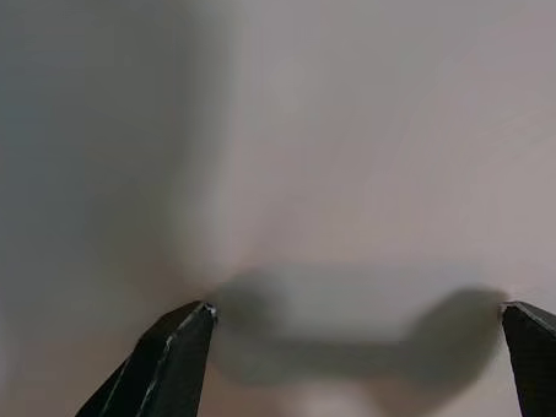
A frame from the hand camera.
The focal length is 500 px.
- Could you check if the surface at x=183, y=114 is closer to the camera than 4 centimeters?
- nope
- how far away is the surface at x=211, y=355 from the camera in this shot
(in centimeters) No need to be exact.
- 11 centimeters
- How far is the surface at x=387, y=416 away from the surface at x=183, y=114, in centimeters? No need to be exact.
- 9 centimeters
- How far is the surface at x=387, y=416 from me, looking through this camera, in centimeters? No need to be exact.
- 12 centimeters
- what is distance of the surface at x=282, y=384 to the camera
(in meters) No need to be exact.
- 0.12 meters
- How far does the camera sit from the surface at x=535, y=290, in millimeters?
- 111 millimeters
